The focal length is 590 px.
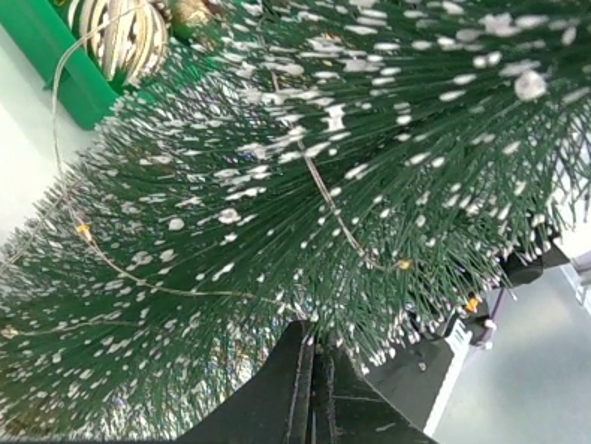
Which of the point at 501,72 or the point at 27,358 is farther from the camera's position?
the point at 27,358

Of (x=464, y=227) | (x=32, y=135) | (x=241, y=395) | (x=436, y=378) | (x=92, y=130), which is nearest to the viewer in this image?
(x=241, y=395)

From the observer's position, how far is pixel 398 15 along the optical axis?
4.34 inches

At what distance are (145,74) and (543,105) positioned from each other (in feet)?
1.128

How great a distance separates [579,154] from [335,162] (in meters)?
0.047

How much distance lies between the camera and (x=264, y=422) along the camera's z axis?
83mm

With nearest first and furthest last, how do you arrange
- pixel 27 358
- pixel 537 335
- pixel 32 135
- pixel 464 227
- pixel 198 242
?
pixel 464 227 < pixel 198 242 < pixel 27 358 < pixel 32 135 < pixel 537 335

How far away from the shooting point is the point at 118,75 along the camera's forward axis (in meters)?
0.392

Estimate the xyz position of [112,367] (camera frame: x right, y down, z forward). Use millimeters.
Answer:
(-62, 49, 196)

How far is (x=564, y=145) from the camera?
4.11 inches

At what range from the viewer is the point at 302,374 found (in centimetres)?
10.6

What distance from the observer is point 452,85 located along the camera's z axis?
0.344 feet

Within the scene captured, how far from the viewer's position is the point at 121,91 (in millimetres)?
399

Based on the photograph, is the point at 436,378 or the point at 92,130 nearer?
the point at 92,130

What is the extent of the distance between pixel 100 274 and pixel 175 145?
0.182 feet

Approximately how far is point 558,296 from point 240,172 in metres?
0.819

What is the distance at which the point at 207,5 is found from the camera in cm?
52.7

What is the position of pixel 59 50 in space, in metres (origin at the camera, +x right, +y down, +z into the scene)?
(-0.145, -0.105, 0.368)

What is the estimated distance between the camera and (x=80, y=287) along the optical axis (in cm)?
19.6

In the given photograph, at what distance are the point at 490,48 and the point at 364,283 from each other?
6.3cm

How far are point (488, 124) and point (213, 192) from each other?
0.241 ft

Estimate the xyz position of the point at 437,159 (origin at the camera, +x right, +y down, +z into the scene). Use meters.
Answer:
(0.027, -0.012, 0.113)

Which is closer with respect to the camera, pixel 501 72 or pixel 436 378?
pixel 501 72
